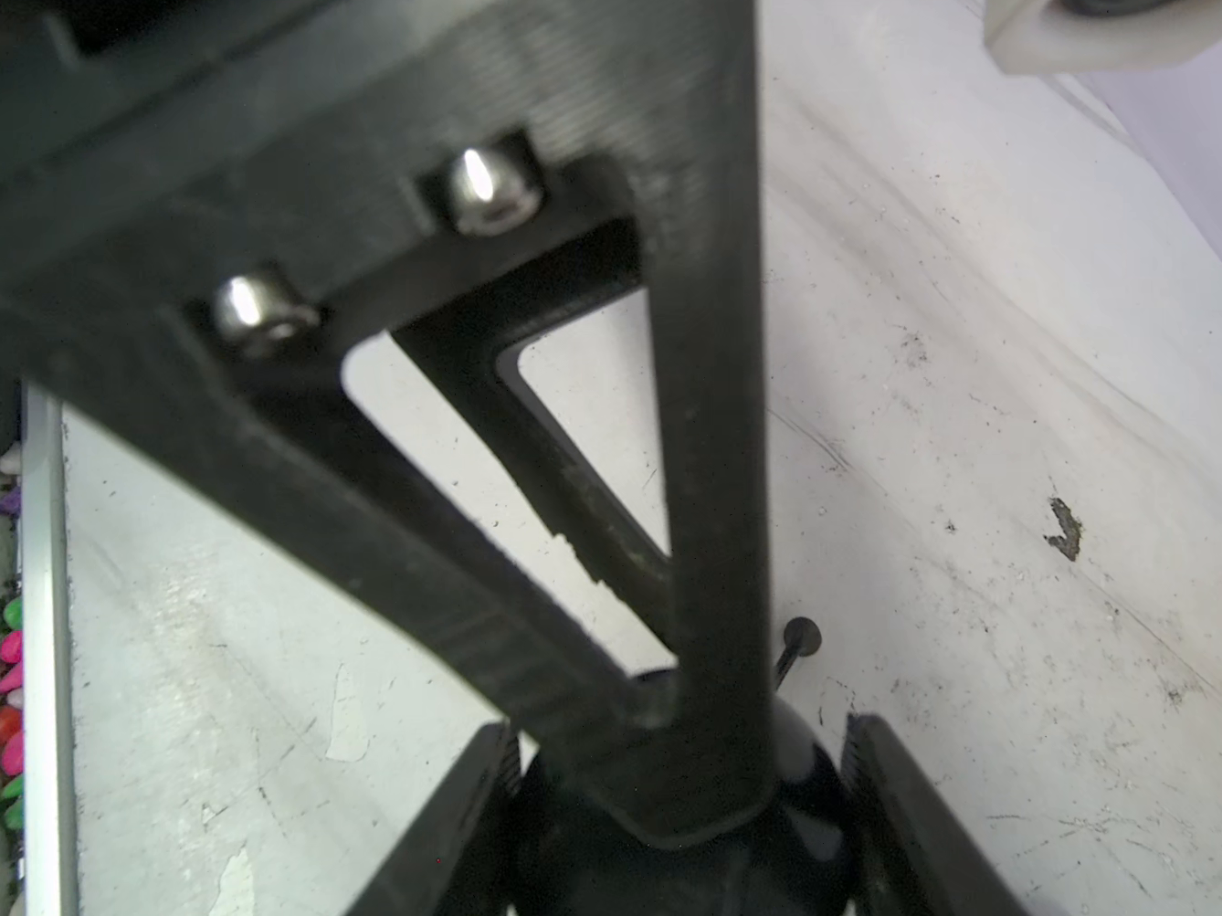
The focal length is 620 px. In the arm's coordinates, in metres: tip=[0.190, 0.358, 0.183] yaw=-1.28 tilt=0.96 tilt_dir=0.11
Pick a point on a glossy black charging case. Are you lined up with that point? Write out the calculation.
Glossy black charging case: at (595, 885)
Going straight down, the gripper lands at: (667, 750)
Error right in the image ≈ -0.011 m
Error up in the image ≈ -0.013 m
Image right, in the arm's axes = (cos(yaw), sin(yaw)) = (cos(-1.28), sin(-1.28)) = (0.287, -0.958)
Image up, in the arm's axes = (-sin(yaw), cos(yaw)) = (0.958, 0.287)
Move = error right × image right + error up × image up = -0.011 × (0.287, -0.958) + (-0.013) × (0.958, 0.287) = (-0.016, 0.007) m
Goal = tip + move = (0.190, 0.358) + (-0.016, 0.007) = (0.174, 0.365) m
Length of the move = √((-0.016)² + 0.007²) = 0.017 m
Lined up (within 0.02 m)? 0.017 < 0.02, so yes
